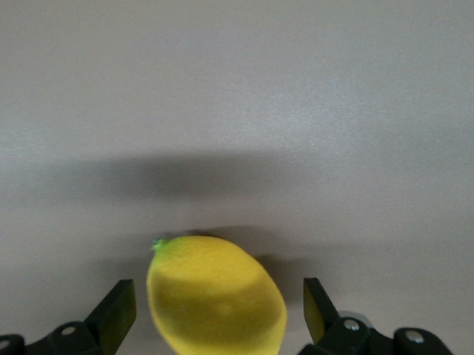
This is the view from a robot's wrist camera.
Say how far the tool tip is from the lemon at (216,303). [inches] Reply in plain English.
The lemon at (216,303) is located 0.9 inches from the end effector's fingertips.
